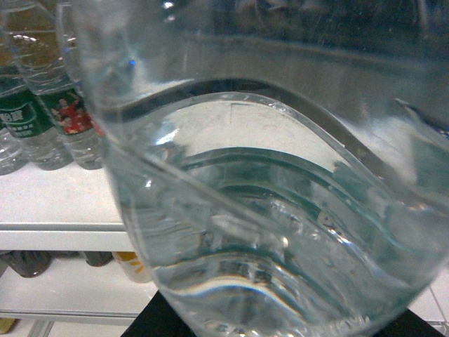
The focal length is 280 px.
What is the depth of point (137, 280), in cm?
55.3
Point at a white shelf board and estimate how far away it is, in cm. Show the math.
Position in the image: (74, 291)
Endpoints: (76, 321), (80, 258)
Apparent size = √((80 − 76)² + (321 − 258)²) = 63 px
Physical size ≈ 13.2 cm
Distance = focal length × physical size / apparent size = 280 × 13.2 / 63 = 58.7 cm
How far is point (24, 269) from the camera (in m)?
0.587
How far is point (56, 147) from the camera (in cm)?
37.7
